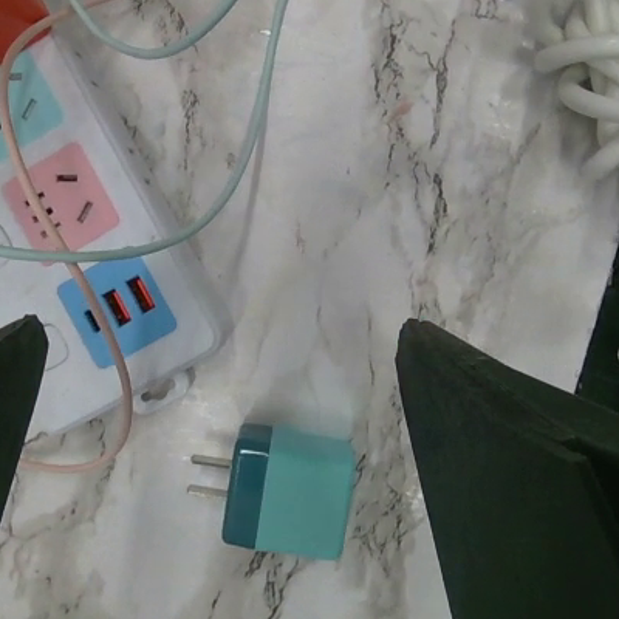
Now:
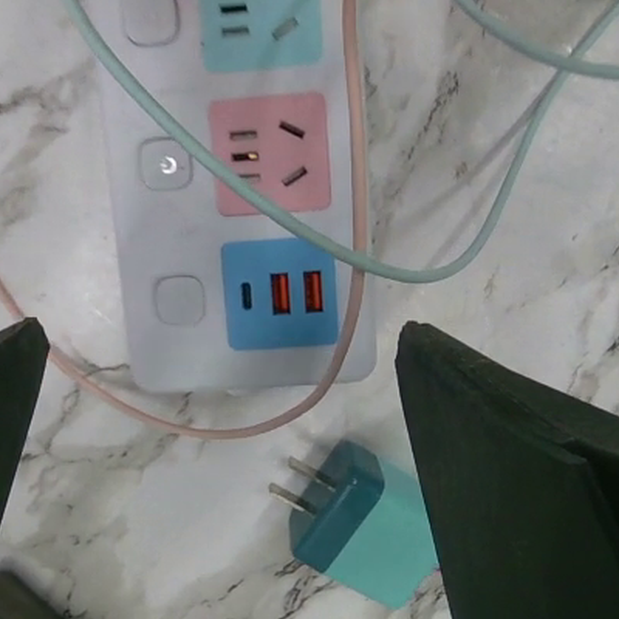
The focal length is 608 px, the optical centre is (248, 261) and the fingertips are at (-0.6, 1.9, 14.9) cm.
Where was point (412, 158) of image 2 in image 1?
[188, 167]
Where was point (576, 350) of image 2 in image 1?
[401, 264]
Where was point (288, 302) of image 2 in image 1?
[126, 311]
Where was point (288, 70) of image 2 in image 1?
[45, 136]
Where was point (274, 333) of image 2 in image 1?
[126, 341]
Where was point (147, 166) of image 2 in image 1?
out of view
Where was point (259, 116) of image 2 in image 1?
[39, 180]
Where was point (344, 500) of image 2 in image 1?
[240, 472]
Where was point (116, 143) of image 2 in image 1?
out of view
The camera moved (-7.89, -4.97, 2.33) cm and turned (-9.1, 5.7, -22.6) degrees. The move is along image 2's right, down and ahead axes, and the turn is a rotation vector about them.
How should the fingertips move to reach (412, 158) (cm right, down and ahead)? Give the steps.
In image 1: (188, 167)
Lens distortion: small
Without the rotation = (188, 167) rotated by (9.1, -5.7, 22.6) degrees = (187, 36)
Disparity in x = 187 - 412 = -225 px
Pixels from centre = 187 - 248 = -61 px
Depth = (focal length * move right - pixels from centre * move ahead) / disparity = (608 * (-7.89) - (-61) * 2.33) / (-225) = (-4797.12 - (-142.13)) / (-225) = -4654.99 / (-225) = 20.7 cm
Right of the camera = (x - centre x) * depth / focal length = (412 - 248) * 20.7 / 608 = 5.6 cm
Down from the camera = (y - centre y) * depth / focal length = (158 - 261) * 20.7 / 608 = -3.5 cm
Offset = (right, down, depth) - fingertips = (5.6, -3.5, 20.7) - (-0.6, 1.9, 14.9) = (6.2, -5.4, 5.8) cm
Between the fingers? no
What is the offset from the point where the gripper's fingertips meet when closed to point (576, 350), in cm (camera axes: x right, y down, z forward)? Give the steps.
In image 1: (401, 264)
Lens distortion: small
Without the rotation = (401, 264) rotated by (9.1, -5.7, 22.6) degrees = (346, 216)
Disparity in x = 346 - 576 = -230 px
Pixels from centre = 346 - 248 = 98 px
Depth = (focal length * move right - pixels from centre * move ahead) / disparity = (608 * (-7.89) - 98 * 2.33) / (-230) = (-4797.12 - 228.34) / (-230) = -5025.46 / (-230) = 21.8 cm
Right of the camera = (x - centre x) * depth / focal length = (576 - 248) * 21.8 / 608 = 11.8 cm
Down from the camera = (y - centre y) * depth / focal length = (350 - 261) * 21.8 / 608 = 3.2 cm
Offset = (right, down, depth) - fingertips = (11.8, 3.2, 21.8) - (-0.6, 1.9, 14.9) = (12.4, 1.3, 6.9) cm
Between the fingers? no
